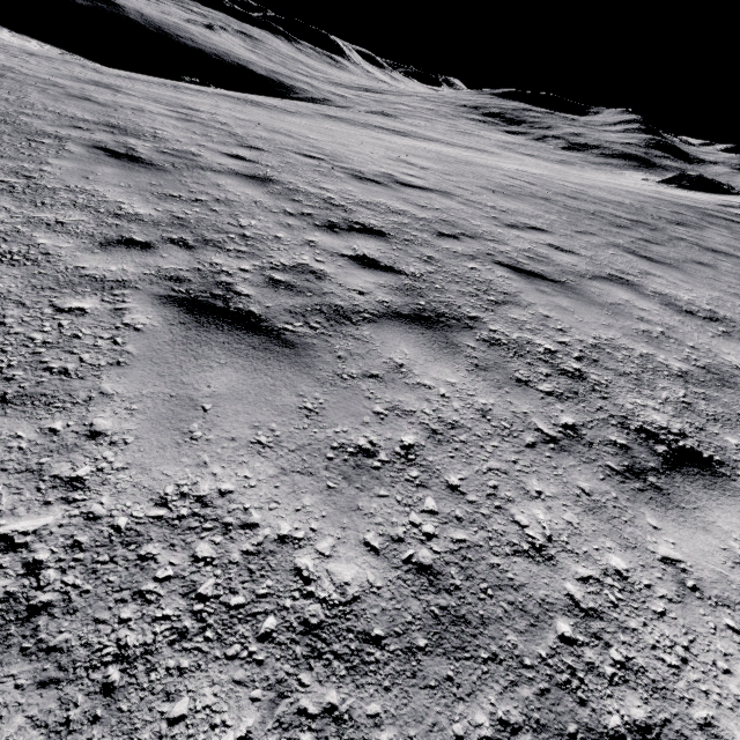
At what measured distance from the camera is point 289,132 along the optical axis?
400 inches

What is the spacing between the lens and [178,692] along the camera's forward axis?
1.19m

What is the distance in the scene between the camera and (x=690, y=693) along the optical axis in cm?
150

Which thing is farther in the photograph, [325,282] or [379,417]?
[325,282]

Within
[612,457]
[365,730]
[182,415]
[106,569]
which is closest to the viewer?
[365,730]

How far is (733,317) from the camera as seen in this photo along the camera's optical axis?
5.54 meters

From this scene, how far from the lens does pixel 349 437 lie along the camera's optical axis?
2.15 m

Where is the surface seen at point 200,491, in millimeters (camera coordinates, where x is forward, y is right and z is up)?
(1706, -781, -562)

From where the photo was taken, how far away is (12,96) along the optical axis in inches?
240

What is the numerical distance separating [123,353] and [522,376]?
2884 mm

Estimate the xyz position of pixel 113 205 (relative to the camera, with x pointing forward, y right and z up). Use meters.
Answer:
(3.84, -2.66, 1.71)

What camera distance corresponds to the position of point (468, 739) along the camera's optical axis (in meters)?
1.25

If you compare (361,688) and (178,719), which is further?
(361,688)

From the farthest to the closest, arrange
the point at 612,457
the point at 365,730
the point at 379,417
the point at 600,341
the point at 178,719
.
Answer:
the point at 600,341
the point at 612,457
the point at 379,417
the point at 365,730
the point at 178,719

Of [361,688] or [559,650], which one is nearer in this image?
[361,688]

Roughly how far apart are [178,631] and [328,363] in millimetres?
1684

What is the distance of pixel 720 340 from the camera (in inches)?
184

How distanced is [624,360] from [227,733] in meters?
4.11

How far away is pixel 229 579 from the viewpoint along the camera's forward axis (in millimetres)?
1460

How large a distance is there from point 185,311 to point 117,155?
3.99m

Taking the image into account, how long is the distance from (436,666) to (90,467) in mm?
1684

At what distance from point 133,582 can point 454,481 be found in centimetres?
154

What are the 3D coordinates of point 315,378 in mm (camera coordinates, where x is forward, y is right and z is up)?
(2473, -367, -58)
